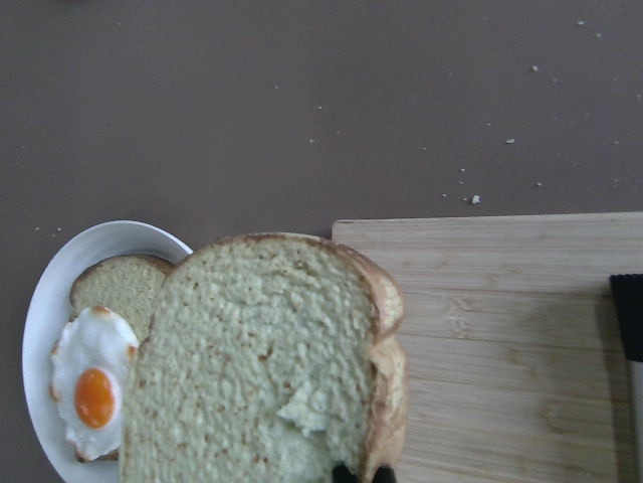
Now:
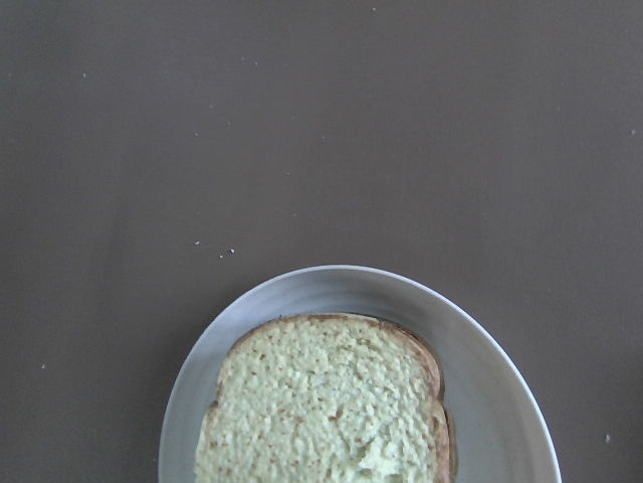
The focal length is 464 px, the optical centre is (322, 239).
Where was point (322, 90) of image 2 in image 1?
[112, 96]
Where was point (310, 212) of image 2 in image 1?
[118, 191]
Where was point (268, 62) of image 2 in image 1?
[77, 81]
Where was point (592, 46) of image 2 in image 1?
[268, 29]
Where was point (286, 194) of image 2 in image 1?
[102, 181]
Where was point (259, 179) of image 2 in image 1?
[84, 173]
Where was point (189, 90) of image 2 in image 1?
[30, 114]
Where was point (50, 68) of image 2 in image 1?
out of view
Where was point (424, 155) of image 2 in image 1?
[180, 132]
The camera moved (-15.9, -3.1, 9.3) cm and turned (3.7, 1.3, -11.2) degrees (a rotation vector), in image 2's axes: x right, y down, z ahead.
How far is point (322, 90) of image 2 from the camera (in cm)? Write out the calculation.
In image 1: (112, 96)
Lens distortion: small
With the camera's turn undone = (112, 96) rotated by (-3.7, -1.3, 11.2) degrees = (132, 88)
Parallax in x = 132 - 322 = -190 px
Pixels from centre = 132 - 322 = -190 px
Depth = (focal length * move right - pixels from centre * move ahead) / parallax = (464 * (-15.9) - (-190) * 9.3) / (-190) = (-7377.6 - (-1767)) / (-190) = -5610.6 / (-190) = 29.5 cm
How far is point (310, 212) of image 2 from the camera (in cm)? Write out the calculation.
In image 1: (118, 191)
Lens distortion: small
With the camera's turn undone = (118, 191) rotated by (-3.7, -1.3, 11.2) degrees = (117, 181)
Parallax in x = 117 - 310 = -193 px
Pixels from centre = 117 - 322 = -205 px
Depth = (focal length * move right - pixels from centre * move ahead) / parallax = (464 * (-15.9) - (-205) * 9.3) / (-193) = (-7377.6 - (-1906.5)) / (-193) = -5471.1 / (-193) = 28.3 cm
